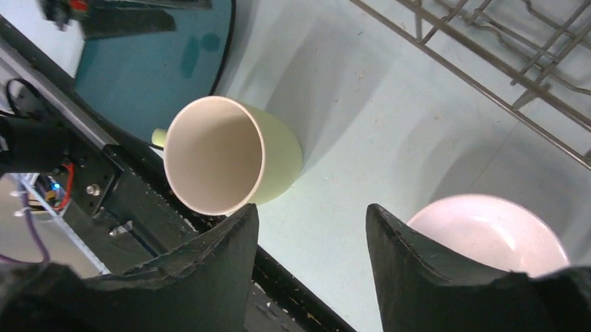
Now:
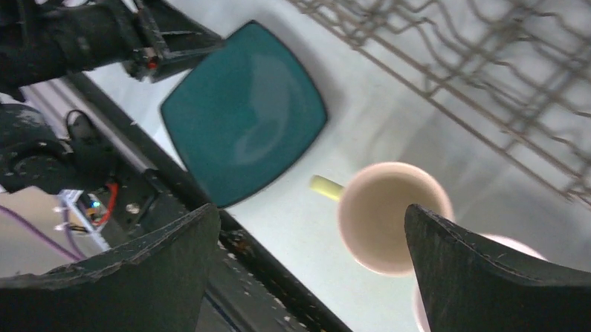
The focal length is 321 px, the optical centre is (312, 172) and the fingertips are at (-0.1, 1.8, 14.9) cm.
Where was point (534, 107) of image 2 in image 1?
[552, 51]
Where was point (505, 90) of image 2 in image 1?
[517, 32]
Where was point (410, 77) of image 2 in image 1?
[399, 20]
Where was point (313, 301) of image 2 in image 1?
[296, 284]
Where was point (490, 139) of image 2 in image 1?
[498, 94]
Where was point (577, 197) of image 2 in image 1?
out of view
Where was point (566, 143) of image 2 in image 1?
[590, 95]
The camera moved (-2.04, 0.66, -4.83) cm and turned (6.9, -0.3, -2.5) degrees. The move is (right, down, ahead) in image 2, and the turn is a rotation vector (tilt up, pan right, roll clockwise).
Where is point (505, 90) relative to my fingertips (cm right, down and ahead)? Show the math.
Match in image 1: (517, 32)
Lens distortion: small
Without the rotation = (517, 32) rotated by (-6.9, 0.3, 2.5) degrees = (516, 84)
Disparity in x = 516 - 505 = 11 px
Pixels from centre = 516 - 312 = 204 px
Depth = (focal length × move right - pixels from centre × move ahead) / disparity = (321 × (-2.04) - 204 × (-4.83)) / 11 = (-654.84 - (-985.32)) / 11 = 330.48 / 11 = 30.0 cm
Right of the camera ≈ 18.2 cm
Down from the camera ≈ -7.7 cm
Offset = (right, down, depth) - fingertips = (18.2, -7.7, 30.0) - (-0.1, 1.8, 14.9) = (18.3, -9.5, 15.1) cm
Is that point where the fingertips would close? no
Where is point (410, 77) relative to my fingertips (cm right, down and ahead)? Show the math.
Match in image 1: (399, 20)
Lens distortion: small
Without the rotation = (399, 20) rotated by (-6.9, 0.3, 2.5) degrees = (402, 69)
Disparity in x = 402 - 410 = -8 px, too small to triangulate
Depth by eye ≈ 33.5 cm
Right of the camera = (x - centre x) × depth / focal length = (410 - 312) × 33.5 / 321 = 10.2 cm
Down from the camera = (y - centre y) × depth / focal length = (77 - 172) × 33.5 / 321 = -9.9 cm
Offset = (right, down, depth) - fingertips = (10.2, -9.9, 33.5) - (-0.1, 1.8, 14.9) = (10.3, -11.7, 18.6) cm
Is that point where the fingertips would close? no
